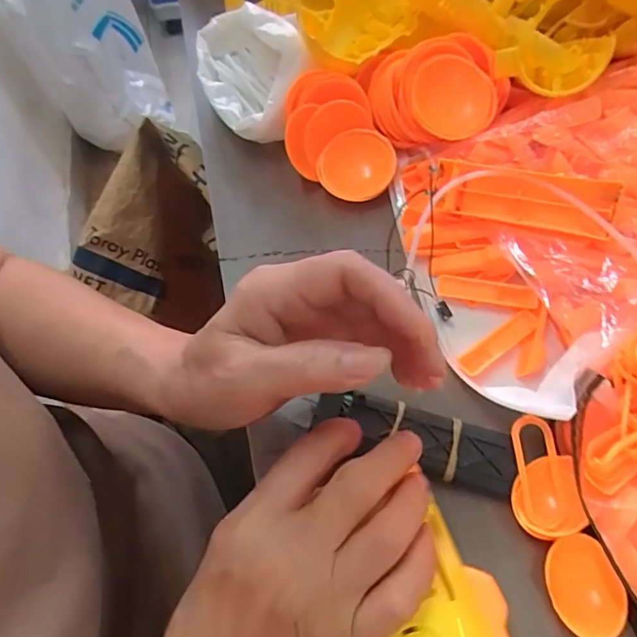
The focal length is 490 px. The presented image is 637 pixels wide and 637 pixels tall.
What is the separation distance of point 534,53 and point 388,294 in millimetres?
231

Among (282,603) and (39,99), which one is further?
(39,99)

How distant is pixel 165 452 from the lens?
0.373 metres

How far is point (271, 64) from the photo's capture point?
39.3cm

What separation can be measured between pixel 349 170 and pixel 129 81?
4.314ft

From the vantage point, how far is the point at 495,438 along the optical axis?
0.262 meters

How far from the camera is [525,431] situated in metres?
0.263

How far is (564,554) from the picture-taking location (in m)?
0.237

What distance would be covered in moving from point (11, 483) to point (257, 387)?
0.327ft

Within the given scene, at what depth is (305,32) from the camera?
0.364m

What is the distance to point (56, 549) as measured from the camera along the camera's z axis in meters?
0.201

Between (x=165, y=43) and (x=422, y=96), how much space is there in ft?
5.388

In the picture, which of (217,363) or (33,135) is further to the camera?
(33,135)

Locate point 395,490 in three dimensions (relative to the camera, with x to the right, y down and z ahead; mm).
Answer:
(31, 70, 201)

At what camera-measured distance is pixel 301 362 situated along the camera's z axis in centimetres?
18.7

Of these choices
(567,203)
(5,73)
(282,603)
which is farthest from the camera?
(5,73)

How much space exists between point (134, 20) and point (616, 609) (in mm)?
1682

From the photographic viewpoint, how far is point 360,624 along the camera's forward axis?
0.184 meters

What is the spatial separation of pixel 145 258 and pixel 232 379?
50.2 cm

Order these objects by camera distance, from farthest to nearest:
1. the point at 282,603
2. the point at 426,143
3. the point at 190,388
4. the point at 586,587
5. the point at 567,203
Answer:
the point at 426,143, the point at 567,203, the point at 586,587, the point at 190,388, the point at 282,603

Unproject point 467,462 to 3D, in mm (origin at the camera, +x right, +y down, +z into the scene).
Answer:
(77, 75, 256)

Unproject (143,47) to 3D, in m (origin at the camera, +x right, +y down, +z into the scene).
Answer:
(-0.511, -0.794, 1.446)

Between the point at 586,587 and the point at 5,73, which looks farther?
the point at 5,73
